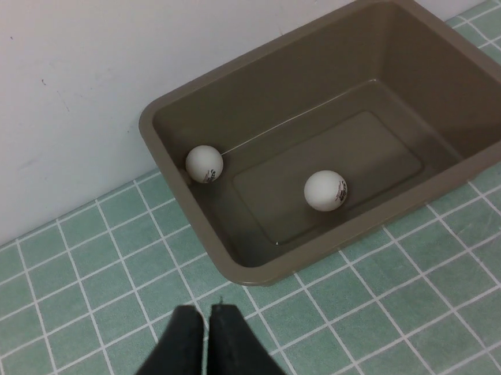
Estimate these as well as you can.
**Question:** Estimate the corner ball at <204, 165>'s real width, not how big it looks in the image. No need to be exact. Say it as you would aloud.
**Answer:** four centimetres

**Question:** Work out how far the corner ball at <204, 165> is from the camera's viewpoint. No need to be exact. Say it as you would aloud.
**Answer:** fifty-three centimetres

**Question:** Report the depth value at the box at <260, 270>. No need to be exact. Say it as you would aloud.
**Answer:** forty centimetres

